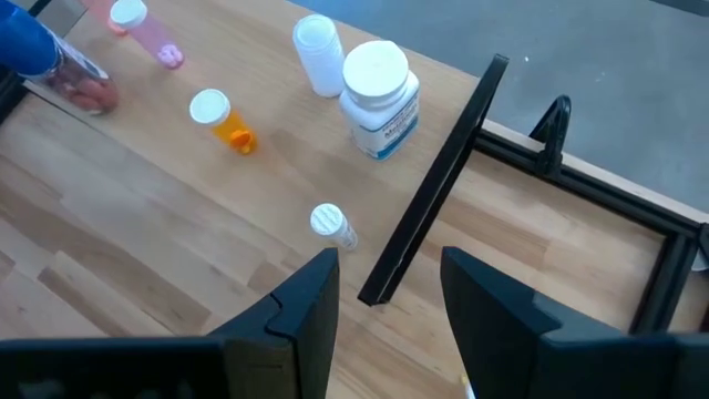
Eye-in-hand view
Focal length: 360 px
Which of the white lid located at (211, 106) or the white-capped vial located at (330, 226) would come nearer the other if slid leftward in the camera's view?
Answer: the white-capped vial
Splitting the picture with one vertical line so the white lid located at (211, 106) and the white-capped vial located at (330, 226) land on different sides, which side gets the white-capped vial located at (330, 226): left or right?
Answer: right
